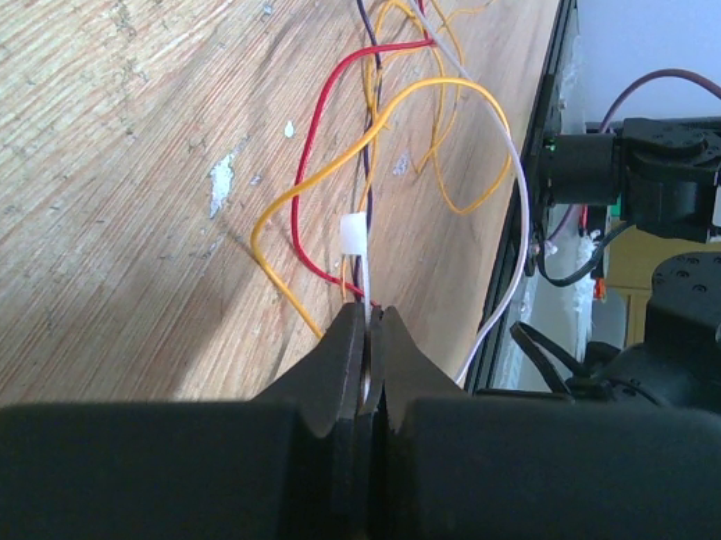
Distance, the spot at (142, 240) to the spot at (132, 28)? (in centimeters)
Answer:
Approx. 4.6 centimeters.
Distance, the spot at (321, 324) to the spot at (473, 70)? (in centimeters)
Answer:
Approx. 20.9 centimeters.
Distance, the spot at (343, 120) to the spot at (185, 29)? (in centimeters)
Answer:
Approx. 7.7 centimeters.
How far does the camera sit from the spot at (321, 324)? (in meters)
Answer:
Approx. 0.193 meters.
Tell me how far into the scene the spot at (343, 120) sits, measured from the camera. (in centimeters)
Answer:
Approx. 19.7 centimeters.
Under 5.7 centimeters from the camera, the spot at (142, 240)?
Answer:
No.
